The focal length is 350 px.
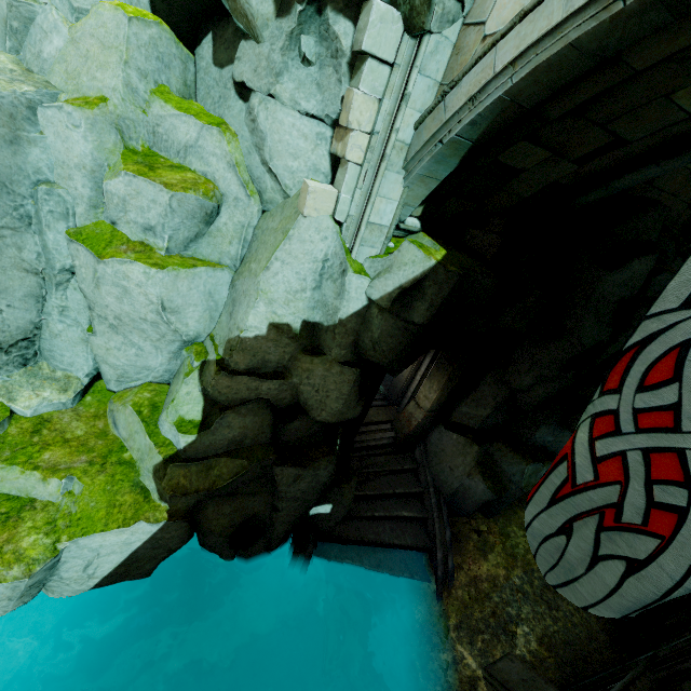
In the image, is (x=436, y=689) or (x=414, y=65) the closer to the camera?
(x=414, y=65)

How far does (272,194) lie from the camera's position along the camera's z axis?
6.09 metres

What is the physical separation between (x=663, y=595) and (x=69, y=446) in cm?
851

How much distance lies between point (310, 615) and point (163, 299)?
8.02 m

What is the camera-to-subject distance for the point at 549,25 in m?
3.25

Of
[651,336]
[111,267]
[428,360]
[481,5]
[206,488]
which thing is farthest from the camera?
[428,360]

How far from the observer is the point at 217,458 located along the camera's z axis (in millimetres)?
6605

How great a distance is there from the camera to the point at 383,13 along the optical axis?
4.12 metres

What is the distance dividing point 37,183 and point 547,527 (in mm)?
8919

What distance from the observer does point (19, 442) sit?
6164 millimetres

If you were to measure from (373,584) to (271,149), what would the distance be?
10.2 m

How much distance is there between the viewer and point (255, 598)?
8.30 meters

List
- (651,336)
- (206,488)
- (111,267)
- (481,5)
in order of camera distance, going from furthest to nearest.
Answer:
1. (206,488)
2. (111,267)
3. (481,5)
4. (651,336)

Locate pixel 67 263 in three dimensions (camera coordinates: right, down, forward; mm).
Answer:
(-5036, -1476, 6258)

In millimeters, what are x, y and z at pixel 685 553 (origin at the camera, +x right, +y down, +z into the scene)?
(2536, 1552, 2580)

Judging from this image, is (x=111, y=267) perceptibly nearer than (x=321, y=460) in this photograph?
Yes

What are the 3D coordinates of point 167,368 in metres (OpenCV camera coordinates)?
(-3.68, 0.48, 7.16)

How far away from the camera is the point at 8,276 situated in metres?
5.89

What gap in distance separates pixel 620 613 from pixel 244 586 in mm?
7991

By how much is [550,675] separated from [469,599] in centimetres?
202

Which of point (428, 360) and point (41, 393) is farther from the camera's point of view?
point (428, 360)

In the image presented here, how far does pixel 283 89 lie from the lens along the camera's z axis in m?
5.18

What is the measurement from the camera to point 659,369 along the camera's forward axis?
2.61 metres
